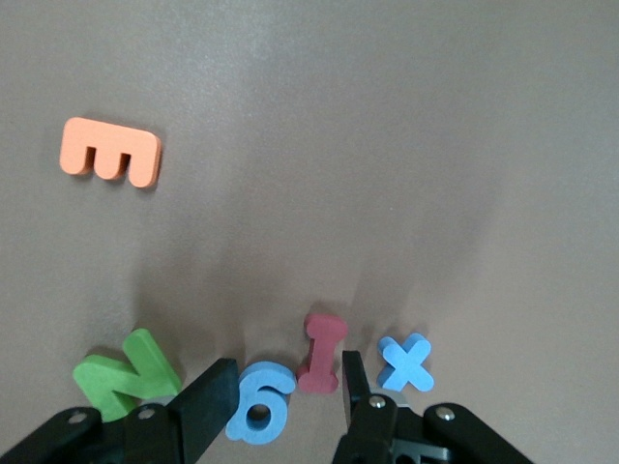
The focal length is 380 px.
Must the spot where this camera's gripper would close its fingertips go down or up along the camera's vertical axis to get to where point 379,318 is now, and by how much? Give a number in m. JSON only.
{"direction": "up", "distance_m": 0.022}

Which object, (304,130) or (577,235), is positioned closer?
(304,130)

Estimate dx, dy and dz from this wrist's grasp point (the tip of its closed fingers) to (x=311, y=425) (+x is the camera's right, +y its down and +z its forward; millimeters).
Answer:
(11, 25, 1)

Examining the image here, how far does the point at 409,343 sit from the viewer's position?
0.16m

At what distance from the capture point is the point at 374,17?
0.15 metres

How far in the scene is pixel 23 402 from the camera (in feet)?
0.47

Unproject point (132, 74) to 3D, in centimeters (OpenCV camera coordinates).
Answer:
(-6.7, -5.9, 13.8)

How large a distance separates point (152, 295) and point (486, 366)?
15.4 centimetres

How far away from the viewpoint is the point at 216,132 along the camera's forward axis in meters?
0.14

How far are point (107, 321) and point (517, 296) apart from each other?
0.18 m

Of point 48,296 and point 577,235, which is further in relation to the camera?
point 577,235

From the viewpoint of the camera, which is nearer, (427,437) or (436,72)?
(427,437)

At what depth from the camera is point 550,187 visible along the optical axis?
0.17 meters

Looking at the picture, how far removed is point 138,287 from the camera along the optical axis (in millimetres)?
146

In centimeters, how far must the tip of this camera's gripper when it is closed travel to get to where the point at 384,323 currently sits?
4.7

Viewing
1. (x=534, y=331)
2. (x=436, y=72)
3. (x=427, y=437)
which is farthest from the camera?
(x=534, y=331)

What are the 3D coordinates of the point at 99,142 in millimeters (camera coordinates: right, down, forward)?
(-76, -32, 132)

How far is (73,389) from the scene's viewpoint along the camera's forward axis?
0.480ft

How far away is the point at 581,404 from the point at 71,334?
0.24 metres

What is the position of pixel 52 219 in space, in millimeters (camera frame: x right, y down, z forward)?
(-97, -5, 138)

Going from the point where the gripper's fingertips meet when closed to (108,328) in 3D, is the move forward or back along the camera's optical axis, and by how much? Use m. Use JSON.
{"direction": "back", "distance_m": 0.018}

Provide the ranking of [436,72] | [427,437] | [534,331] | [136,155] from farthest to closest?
[534,331] → [436,72] → [136,155] → [427,437]

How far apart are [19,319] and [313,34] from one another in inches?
6.21

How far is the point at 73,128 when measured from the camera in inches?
5.11

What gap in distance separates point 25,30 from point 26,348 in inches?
4.58

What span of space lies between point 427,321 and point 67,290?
14.9 centimetres

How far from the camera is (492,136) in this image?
0.541 feet
